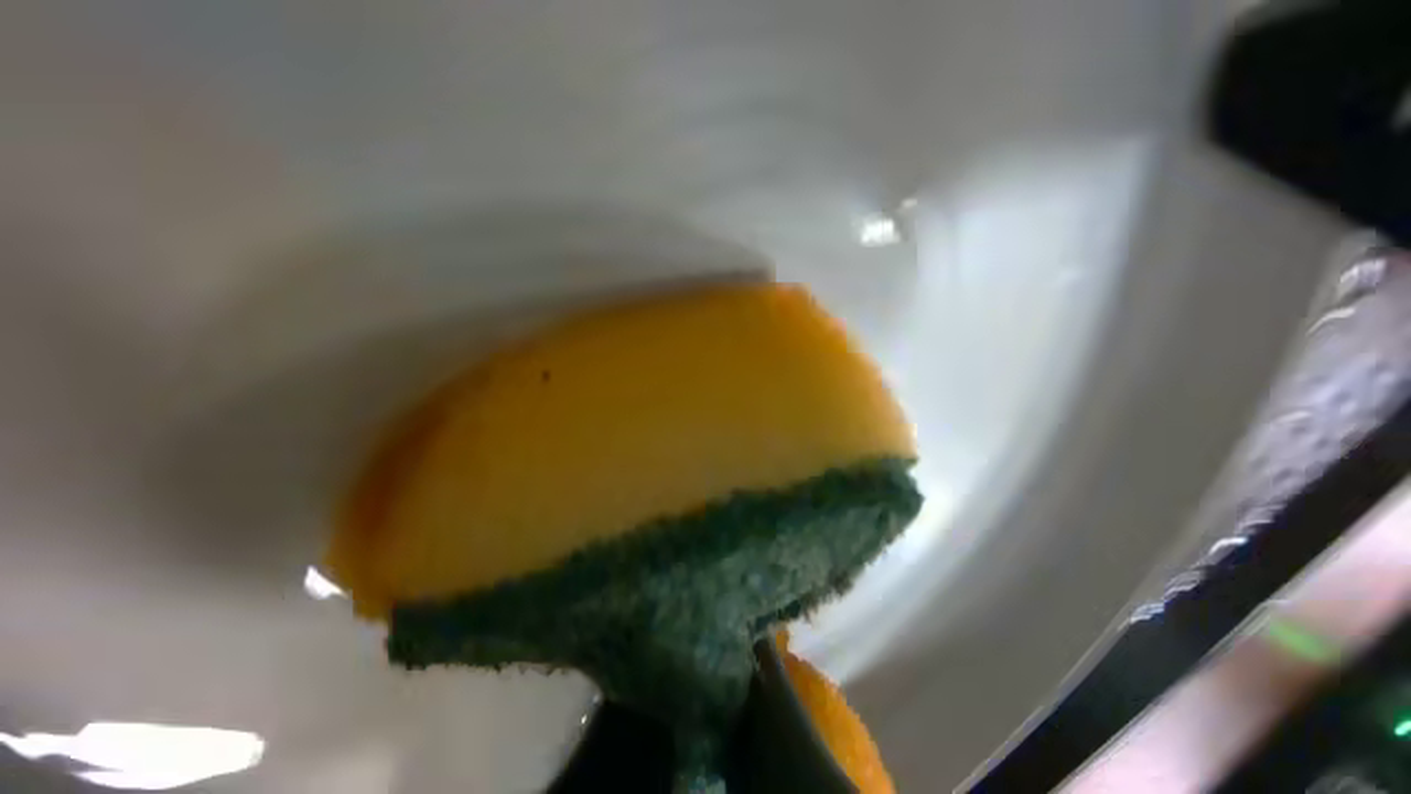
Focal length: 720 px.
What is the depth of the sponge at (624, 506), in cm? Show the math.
True span: about 5.5 cm
Endpoints: (503, 666), (792, 287)
Apparent span = sqrt((792 - 503)^2 + (666 - 287)^2) = 477 px
Depth = focal length * true span / apparent span = 720 * 5.5 / 477 = 8.3 cm
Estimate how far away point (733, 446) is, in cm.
7.9
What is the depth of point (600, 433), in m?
0.079
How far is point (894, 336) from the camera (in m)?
0.103
